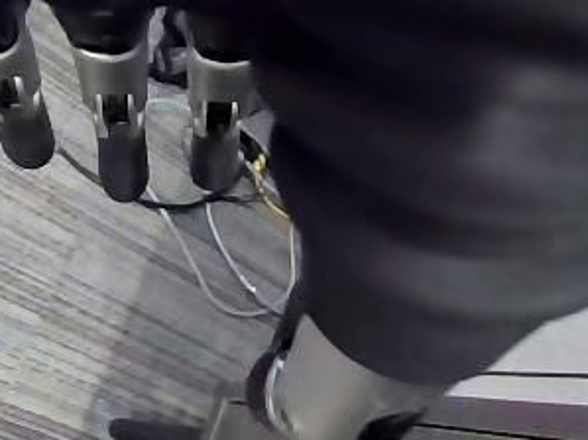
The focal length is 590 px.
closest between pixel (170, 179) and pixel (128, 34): pixel (128, 34)
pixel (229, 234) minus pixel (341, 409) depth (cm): 63.8
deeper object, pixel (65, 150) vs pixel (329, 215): pixel (65, 150)
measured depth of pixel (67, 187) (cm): 59.8
